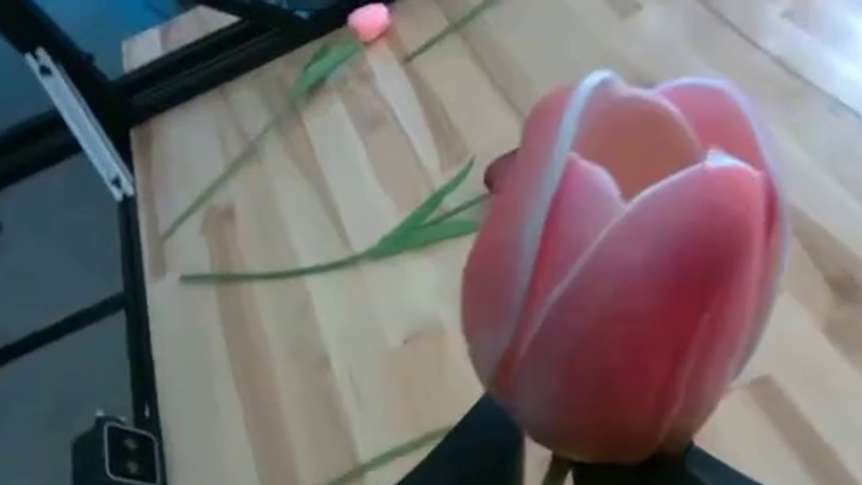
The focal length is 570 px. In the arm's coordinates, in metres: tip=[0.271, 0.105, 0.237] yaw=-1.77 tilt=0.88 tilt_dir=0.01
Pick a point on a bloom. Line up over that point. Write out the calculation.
Bloom: pixel (620, 267)
Where the gripper would land: (557, 404)
Gap right in the picture ≈ 0.015 m
Gap up in the picture ≈ 0.002 m
Picture right, in the arm's axes = (cos(yaw), sin(yaw)) = (cos(-1.77), sin(-1.77)) = (-0.198, -0.980)
Picture up, in the arm's axes = (-sin(yaw), cos(yaw)) = (0.980, -0.198)
Move = gap right × picture right + gap up × picture up = 0.015 × (-0.198, -0.980) + 0.002 × (0.980, -0.198) = (-0.001, -0.015) m
New position = tip + move = (0.271, 0.105) + (-0.001, -0.015) = (0.270, 0.090) m
Distance to move = √((-0.001)² + (-0.015)²) = 0.015 m
Already lined up (within 0.02 m)? 0.015 < 0.02, so yes
